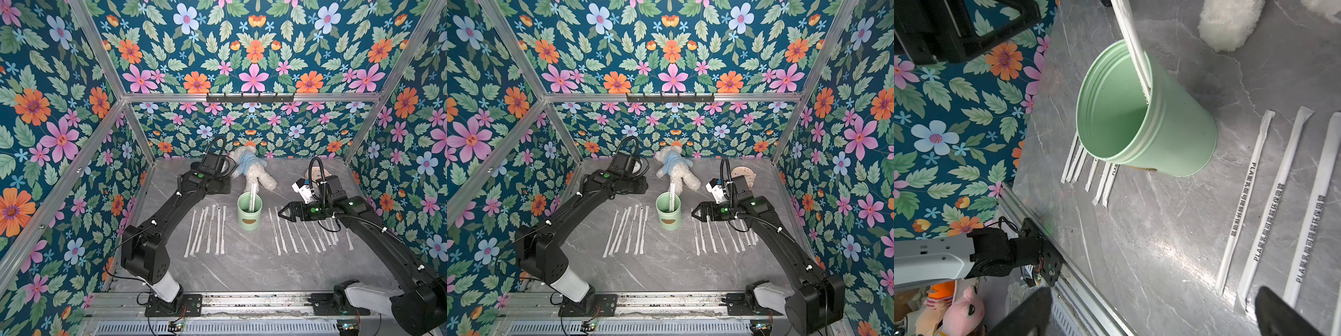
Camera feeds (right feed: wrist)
Follow the gripper's pointing line: does it get within 1 in of the mint-green cup at [1181, 138]? Reply YES or NO.
NO
Estimate how much forward motion is left before the fingertips come level with the mint-green cup at [1181, 138]. No need to be exact. Tell me briefly.
Roughly 6 in ahead of the tips.
